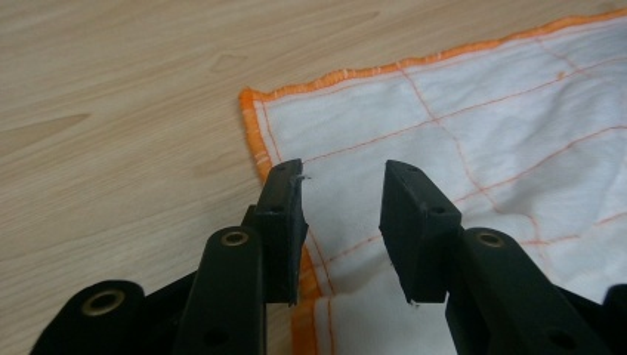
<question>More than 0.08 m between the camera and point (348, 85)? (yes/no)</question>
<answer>yes</answer>
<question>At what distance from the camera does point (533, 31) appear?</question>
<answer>0.210 m</answer>
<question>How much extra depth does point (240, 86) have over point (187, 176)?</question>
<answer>0.026 m</answer>
